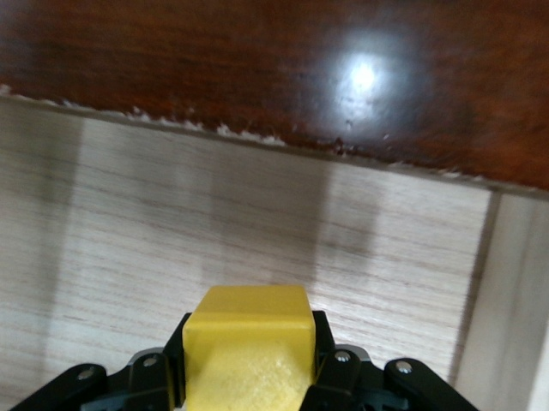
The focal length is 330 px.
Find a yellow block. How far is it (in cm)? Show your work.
Position in the image: (249, 336)
Edges: (184, 348), (314, 348)
Size in pixels = 314 - 184 = 130 px
Actual size: about 4.9 cm
Depth = focal length * actual size / size in pixels = 330 * 4.9 / 130 = 12.4 cm
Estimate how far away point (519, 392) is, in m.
0.141
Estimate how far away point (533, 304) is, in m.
0.143
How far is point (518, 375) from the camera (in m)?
0.143
